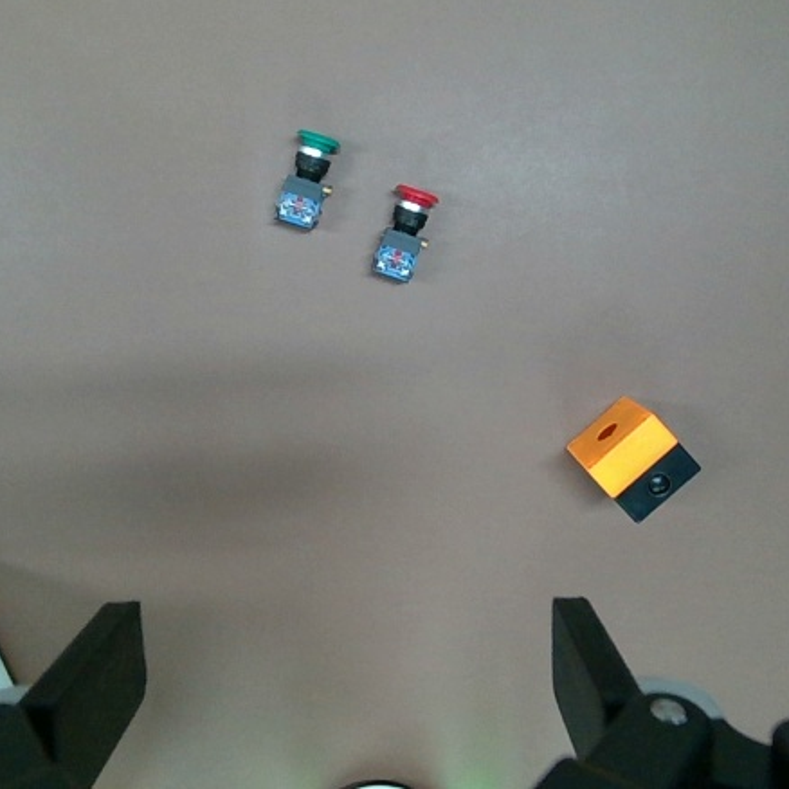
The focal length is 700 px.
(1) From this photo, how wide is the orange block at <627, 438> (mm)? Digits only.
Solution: 70
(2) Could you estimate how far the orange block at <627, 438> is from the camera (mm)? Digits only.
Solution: 571
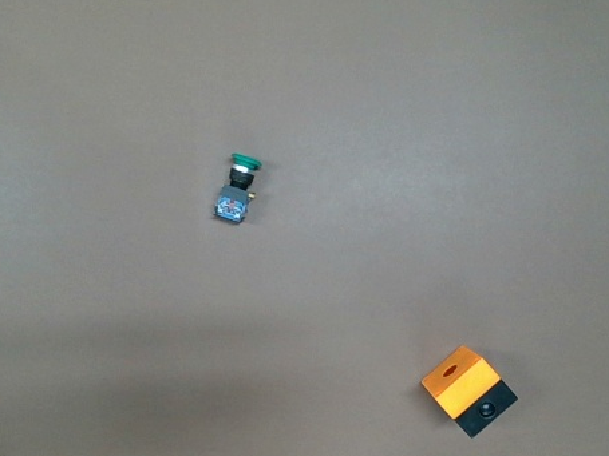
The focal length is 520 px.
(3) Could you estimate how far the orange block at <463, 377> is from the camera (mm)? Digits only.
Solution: 588
